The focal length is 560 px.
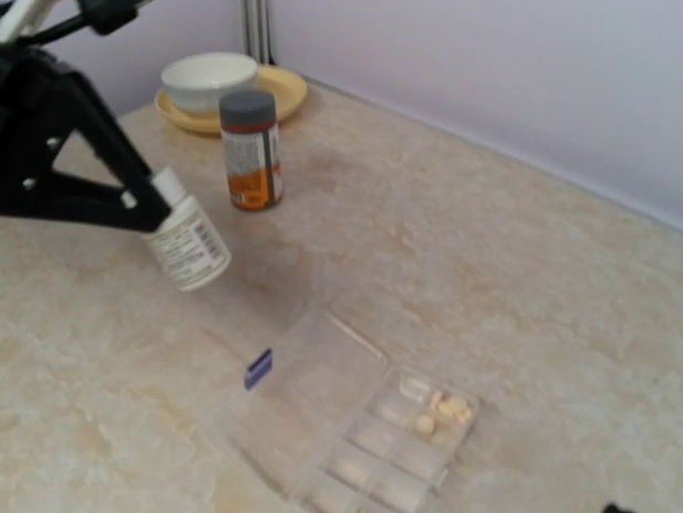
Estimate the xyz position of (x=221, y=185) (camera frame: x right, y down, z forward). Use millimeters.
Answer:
(-126, -75, 581)

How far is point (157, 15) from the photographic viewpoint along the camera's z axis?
0.75 meters

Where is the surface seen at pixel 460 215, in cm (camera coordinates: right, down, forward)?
(11.6, -4.0, 54.1)

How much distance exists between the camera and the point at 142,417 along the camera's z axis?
35.4 cm

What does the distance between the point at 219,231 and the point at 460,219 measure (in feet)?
0.75

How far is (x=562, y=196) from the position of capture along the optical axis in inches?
22.54

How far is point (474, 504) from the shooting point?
1.012 feet

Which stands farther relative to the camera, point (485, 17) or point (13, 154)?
point (485, 17)

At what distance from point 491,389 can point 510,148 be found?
385 mm

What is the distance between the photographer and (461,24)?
0.64m

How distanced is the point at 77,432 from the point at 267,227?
0.25 meters

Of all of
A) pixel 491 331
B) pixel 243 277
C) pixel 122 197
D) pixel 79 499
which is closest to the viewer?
pixel 122 197

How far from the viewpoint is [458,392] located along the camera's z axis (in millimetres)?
372

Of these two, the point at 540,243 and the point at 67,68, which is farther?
the point at 540,243

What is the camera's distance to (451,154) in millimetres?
639

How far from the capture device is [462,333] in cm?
41.9

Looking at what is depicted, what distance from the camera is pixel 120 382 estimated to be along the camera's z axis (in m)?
0.38

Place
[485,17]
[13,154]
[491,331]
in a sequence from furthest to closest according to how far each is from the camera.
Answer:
[485,17]
[491,331]
[13,154]

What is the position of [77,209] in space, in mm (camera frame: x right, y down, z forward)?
(-119, -21, 238)

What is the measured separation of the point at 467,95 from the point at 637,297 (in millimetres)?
344

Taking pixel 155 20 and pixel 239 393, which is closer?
pixel 239 393

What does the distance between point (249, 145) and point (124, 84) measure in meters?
0.38

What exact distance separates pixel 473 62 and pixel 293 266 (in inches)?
14.20
